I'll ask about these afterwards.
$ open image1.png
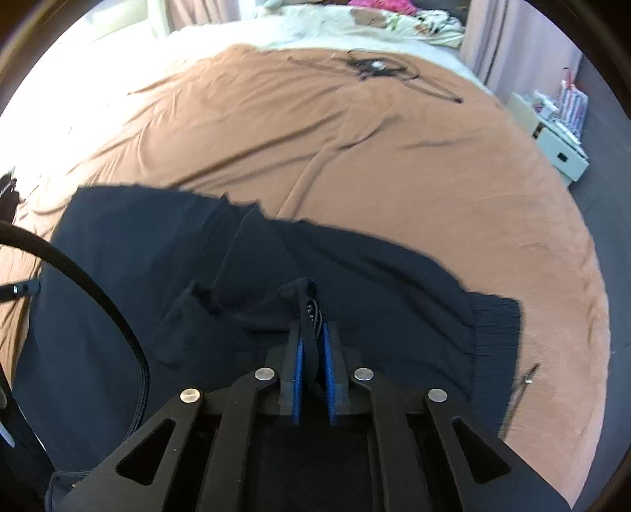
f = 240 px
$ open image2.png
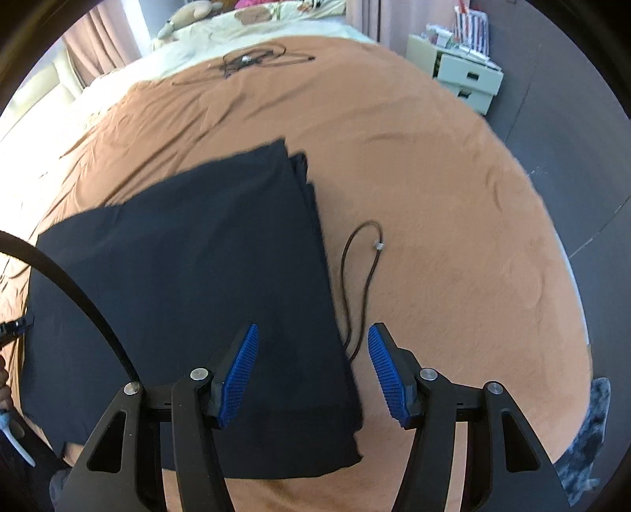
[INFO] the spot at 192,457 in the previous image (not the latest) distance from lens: 4.6 centimeters
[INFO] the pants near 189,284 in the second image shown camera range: 18.2 centimeters
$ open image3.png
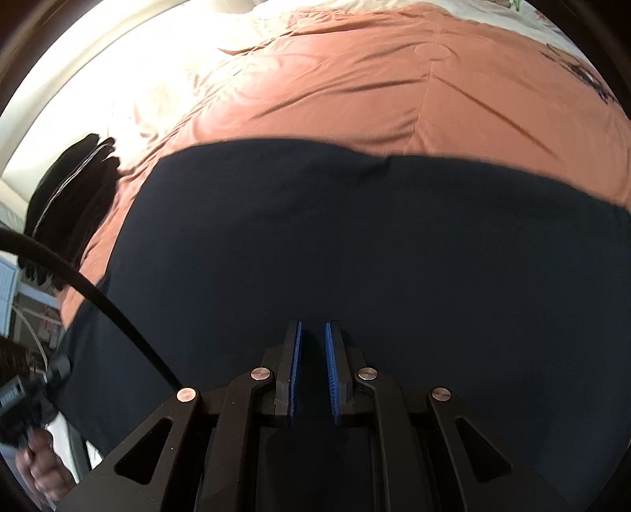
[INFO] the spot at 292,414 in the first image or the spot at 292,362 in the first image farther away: the spot at 292,362 in the first image
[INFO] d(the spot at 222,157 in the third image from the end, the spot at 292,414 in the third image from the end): 27.7 centimeters
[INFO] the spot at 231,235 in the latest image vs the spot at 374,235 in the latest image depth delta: 2.0 centimeters
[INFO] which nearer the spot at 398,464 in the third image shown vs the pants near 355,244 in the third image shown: the spot at 398,464 in the third image shown
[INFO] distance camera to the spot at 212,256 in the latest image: 15.3 centimeters
